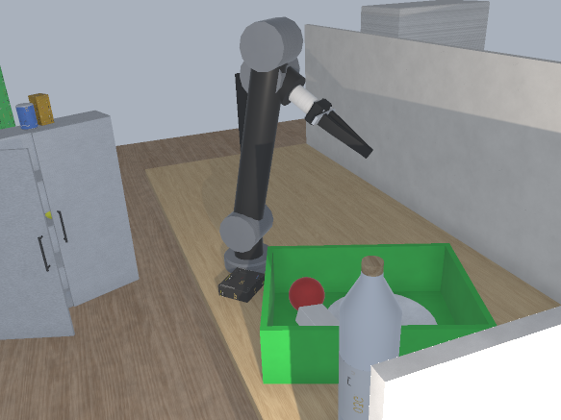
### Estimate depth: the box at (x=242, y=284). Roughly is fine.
It's about 46 in away.

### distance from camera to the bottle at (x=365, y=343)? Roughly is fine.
Approximately 28 in.

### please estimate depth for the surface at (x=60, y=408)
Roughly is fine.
It's about 78 in away.

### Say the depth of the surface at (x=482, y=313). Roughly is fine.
Its depth is about 36 in.

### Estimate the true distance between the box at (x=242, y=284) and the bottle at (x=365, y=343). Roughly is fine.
Somewhere around 20 in.

